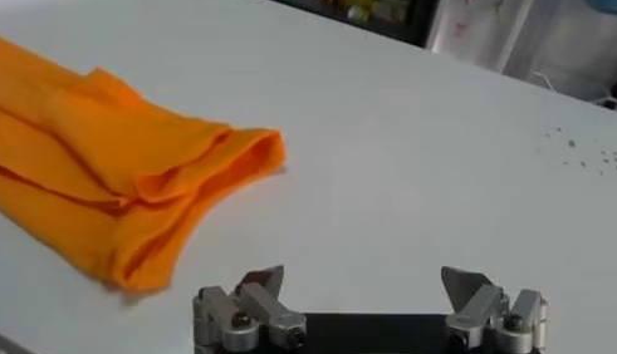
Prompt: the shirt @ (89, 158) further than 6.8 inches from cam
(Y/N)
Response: Y.

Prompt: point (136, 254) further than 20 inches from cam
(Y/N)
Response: N.

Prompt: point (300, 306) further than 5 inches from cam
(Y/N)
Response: Y.

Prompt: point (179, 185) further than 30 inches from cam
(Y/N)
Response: N.

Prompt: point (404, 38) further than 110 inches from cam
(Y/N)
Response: N.

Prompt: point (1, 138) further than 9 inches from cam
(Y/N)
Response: Y.

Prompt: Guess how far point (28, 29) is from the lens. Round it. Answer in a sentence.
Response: The estimated depth of point (28, 29) from the camera is 20 inches.

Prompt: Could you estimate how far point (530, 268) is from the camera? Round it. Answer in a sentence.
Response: The distance from the camera to point (530, 268) is 13 inches.

